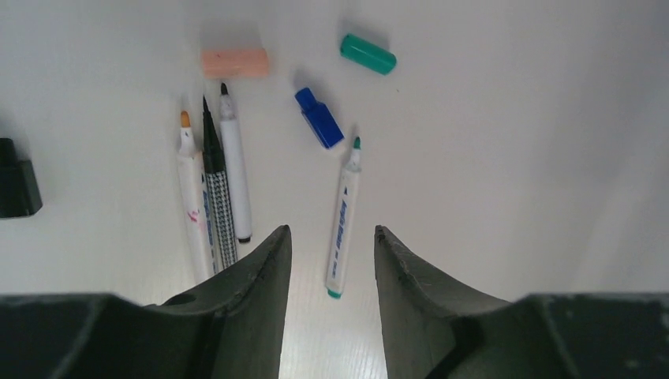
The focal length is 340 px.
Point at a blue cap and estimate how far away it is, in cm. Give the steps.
Location: (316, 114)
Endpoints: (301, 89), (335, 144)
Size in pixels = sqrt((335 - 301)^2 + (144 - 89)^2) = 65 px
True size: about 3.4 cm
Depth = focal length * true size / size in pixels = 340 * 3.4 / 65 = 17.8 cm
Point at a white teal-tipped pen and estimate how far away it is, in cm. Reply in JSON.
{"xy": [335, 275], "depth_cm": 23.5}
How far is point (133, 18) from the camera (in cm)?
14.3
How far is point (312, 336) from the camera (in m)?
0.252
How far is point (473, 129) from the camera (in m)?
0.238
